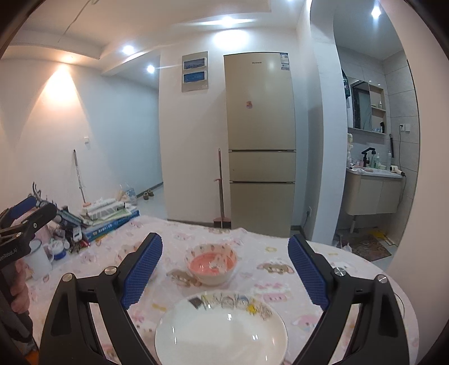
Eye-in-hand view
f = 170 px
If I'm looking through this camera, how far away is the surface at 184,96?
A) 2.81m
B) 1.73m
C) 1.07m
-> B)
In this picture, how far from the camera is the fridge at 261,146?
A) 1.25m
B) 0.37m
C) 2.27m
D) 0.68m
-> A)
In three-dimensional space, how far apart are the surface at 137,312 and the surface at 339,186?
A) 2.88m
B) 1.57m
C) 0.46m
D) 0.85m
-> B)
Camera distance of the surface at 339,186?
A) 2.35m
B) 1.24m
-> B)
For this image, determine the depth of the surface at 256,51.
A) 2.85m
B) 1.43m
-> B)
